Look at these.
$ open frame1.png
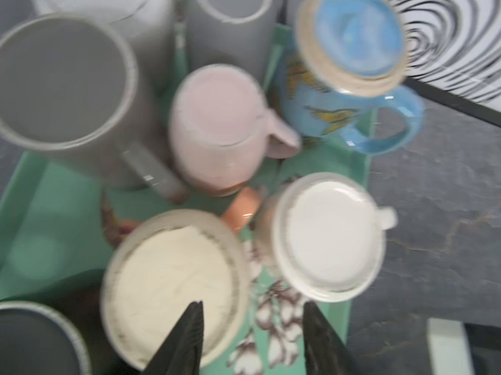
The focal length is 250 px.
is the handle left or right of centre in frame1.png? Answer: Right.
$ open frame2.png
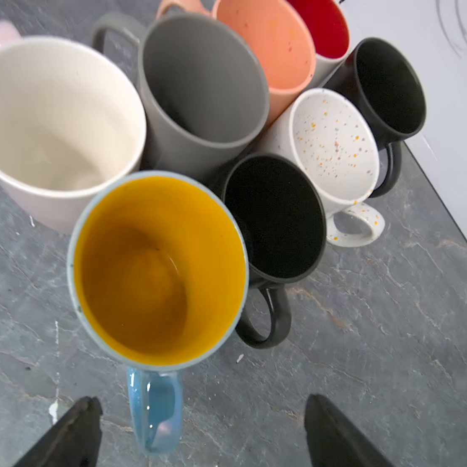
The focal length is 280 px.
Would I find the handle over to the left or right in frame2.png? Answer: Left.
